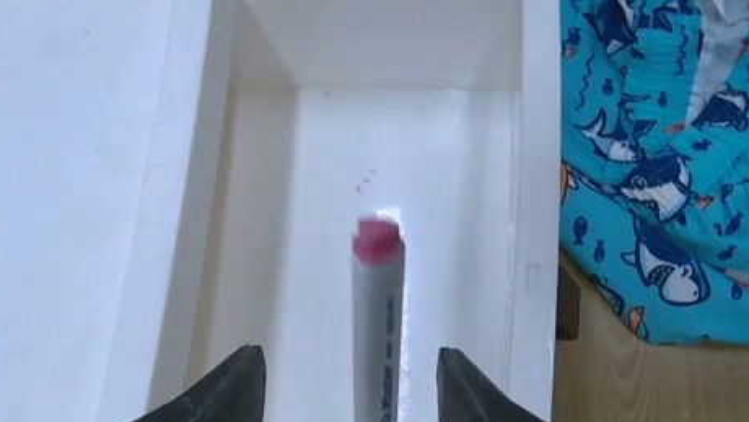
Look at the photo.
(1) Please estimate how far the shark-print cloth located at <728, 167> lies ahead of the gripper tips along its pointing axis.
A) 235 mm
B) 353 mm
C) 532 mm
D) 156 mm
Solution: A)
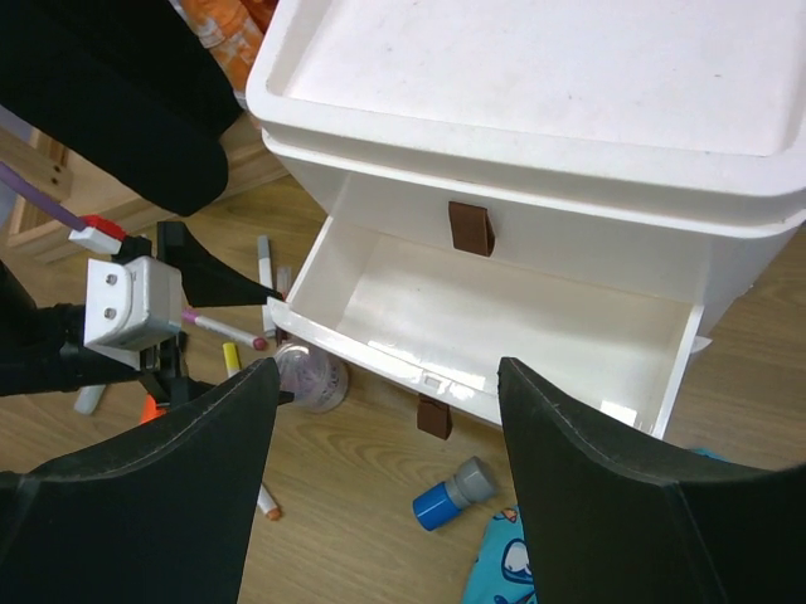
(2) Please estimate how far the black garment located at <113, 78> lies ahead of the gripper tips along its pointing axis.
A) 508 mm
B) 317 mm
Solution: B)
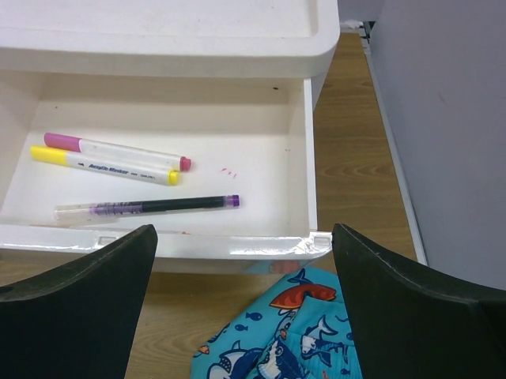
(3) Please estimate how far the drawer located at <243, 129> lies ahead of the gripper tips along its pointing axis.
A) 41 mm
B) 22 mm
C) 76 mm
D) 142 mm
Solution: D)
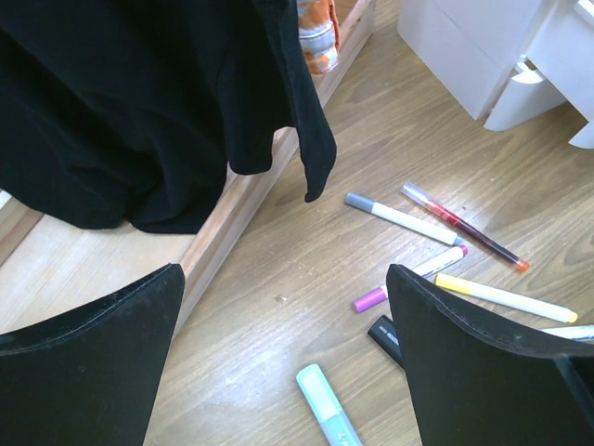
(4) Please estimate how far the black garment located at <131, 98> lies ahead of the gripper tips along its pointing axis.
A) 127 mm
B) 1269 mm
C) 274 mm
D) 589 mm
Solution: A)
